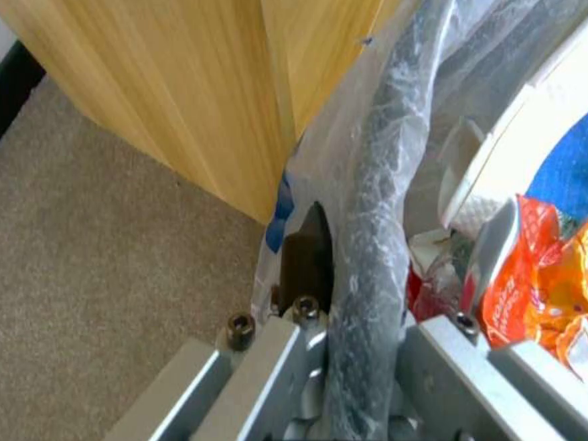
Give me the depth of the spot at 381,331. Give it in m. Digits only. 0.090
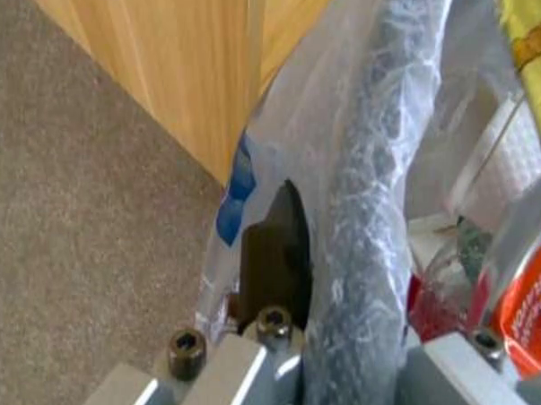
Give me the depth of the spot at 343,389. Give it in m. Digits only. 0.091
